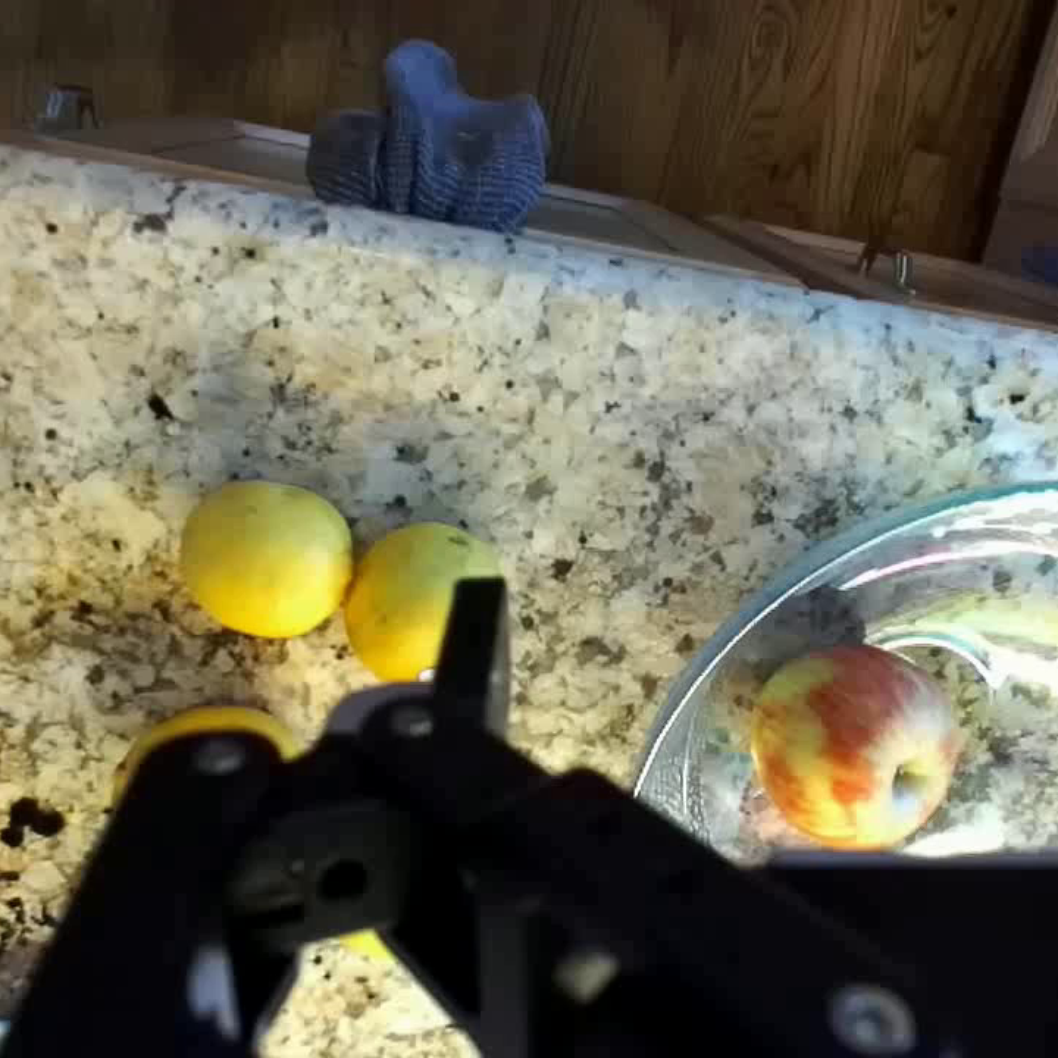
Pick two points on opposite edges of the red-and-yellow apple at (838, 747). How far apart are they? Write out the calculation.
Physical span ≈ 8.2 cm
Endpoints: (751, 747), (957, 747)
Span in pixels = 957 - 751 = 206 px
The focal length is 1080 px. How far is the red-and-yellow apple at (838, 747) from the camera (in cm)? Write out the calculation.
Distance from the camera = focal length * physical span / span in pixels = 1080 * 8.2 / 206 = 43.0 cm
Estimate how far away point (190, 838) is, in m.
0.096
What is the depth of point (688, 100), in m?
1.658
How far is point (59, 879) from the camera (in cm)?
49.8
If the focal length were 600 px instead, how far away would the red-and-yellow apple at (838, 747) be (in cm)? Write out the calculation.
Distance from the camera = focal length * physical span / span in pixels = 600 * 8.2 / 206 = 23.9 cm
